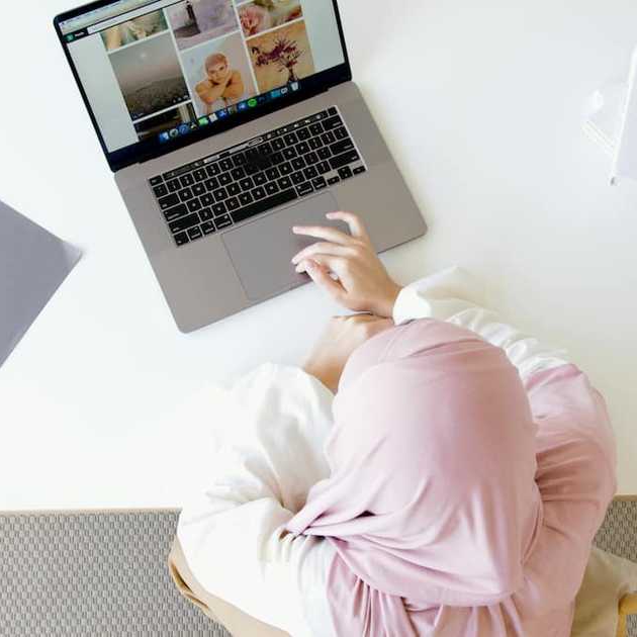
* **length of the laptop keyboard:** 0.28 metres.
